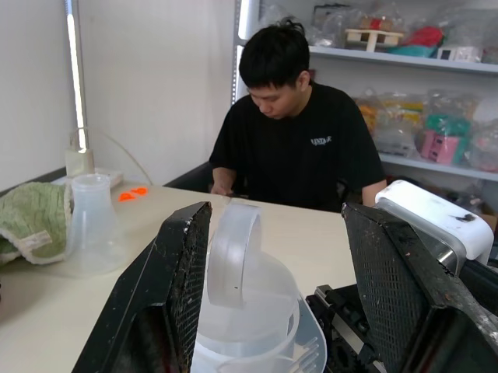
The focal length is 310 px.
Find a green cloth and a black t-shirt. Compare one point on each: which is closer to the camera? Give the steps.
Green cloth: pixel (35, 210), depth ≈ 46.5 cm
Black t-shirt: pixel (292, 159), depth ≈ 96.7 cm
Compare the depths: 46.5 < 96.7
Closer: green cloth
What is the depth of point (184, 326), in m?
0.069
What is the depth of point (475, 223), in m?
0.115
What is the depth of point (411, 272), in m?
0.064
